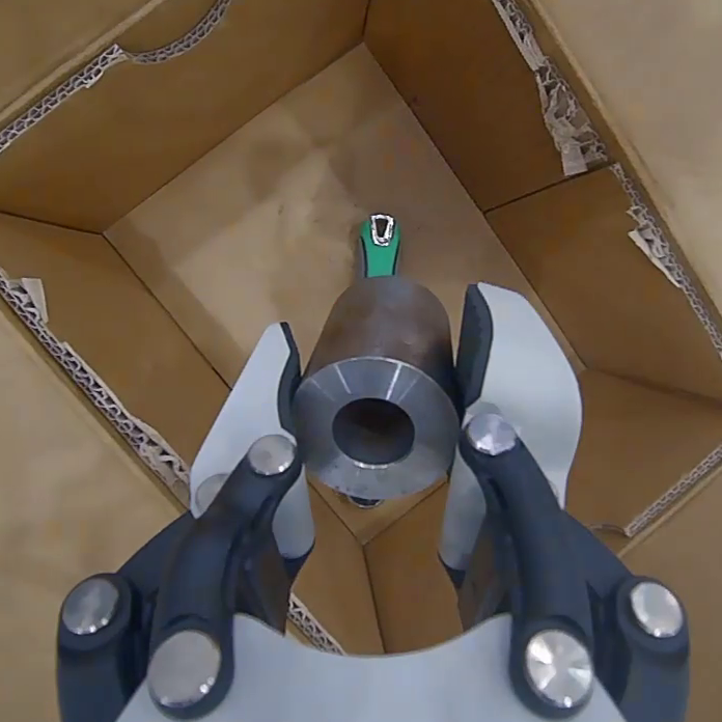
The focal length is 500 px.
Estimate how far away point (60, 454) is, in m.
0.184
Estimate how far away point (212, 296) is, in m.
0.345
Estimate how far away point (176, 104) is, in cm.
24.7
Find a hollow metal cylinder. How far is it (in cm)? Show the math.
Position in the image: (376, 408)
Edge pixels: (360, 280), (387, 498)
Size in pixels = sqrt((387 - 360)**2 + (498 - 280)**2) = 220 px
Physical size ~ 5.2 cm
Distance = focal length * physical size / size in pixels = 500 * 5.2 / 220 = 11.8 cm
